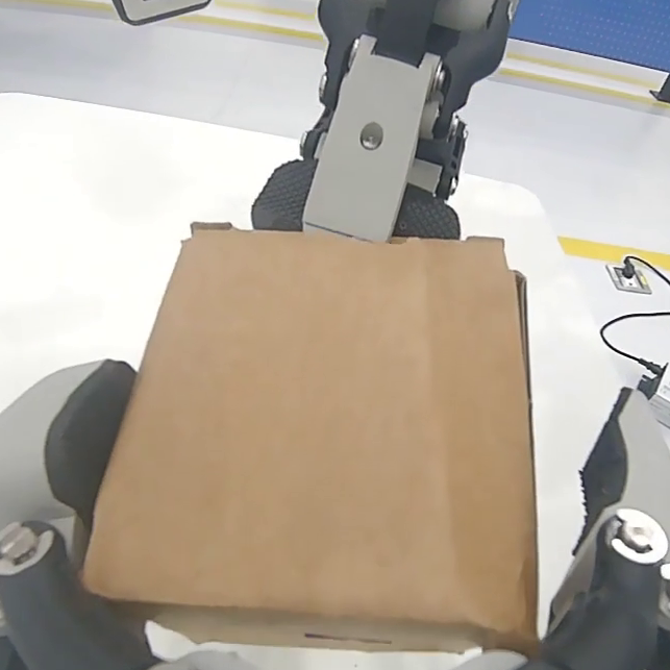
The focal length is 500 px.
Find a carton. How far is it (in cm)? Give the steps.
Pixel: (329, 457)
Edges: (119, 434), (532, 447)
Span in pixels = √((532 - 119)² + (447 - 434)²) = 413 px
True span ≈ 8.1 cm
Depth = focal length · true span / span in pixels = 500 · 8.1 / 413 = 9.8 cm
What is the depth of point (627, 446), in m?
0.10
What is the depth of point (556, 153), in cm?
212.9
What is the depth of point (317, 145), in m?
0.14
